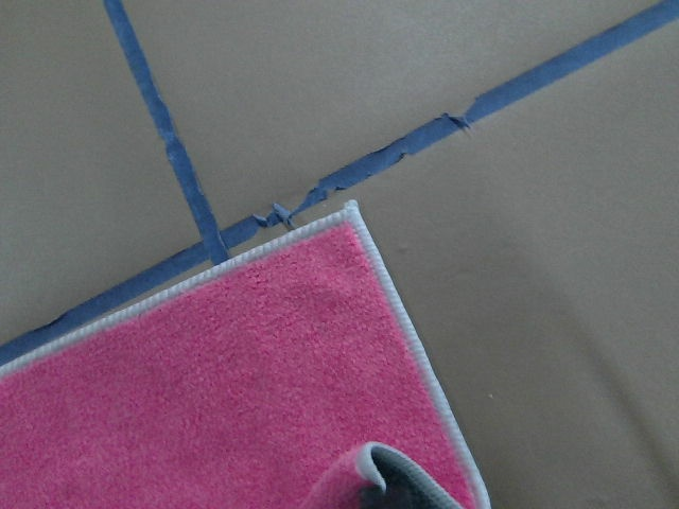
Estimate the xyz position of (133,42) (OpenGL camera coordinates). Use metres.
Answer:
(-0.113, 0.114, -0.266)

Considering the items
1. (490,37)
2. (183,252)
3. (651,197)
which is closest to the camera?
(651,197)

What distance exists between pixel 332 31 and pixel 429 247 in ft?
0.385

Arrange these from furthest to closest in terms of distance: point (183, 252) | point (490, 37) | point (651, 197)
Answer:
point (183, 252)
point (490, 37)
point (651, 197)

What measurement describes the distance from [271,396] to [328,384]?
28 mm

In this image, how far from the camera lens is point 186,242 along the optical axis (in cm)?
24.6

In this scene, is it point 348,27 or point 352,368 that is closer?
point 352,368

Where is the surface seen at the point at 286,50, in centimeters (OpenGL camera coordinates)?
(-2.7, 10.2, -24.6)

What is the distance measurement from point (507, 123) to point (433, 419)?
0.134 metres

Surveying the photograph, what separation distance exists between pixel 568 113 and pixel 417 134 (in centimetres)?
6.6

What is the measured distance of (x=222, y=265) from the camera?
0.238m

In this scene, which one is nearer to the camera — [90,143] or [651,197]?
[651,197]

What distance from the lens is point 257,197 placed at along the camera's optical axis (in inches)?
9.48

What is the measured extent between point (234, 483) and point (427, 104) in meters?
0.196

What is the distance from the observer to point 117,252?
254mm

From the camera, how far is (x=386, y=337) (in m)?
0.218

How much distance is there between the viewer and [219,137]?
249 millimetres

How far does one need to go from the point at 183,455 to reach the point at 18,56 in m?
0.242

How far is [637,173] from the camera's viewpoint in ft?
0.678

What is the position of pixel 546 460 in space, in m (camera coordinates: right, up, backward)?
(0.085, -0.086, -0.202)

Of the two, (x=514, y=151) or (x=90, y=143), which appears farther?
(x=90, y=143)

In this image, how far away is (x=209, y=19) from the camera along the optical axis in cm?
25.7

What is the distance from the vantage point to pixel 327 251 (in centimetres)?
22.7
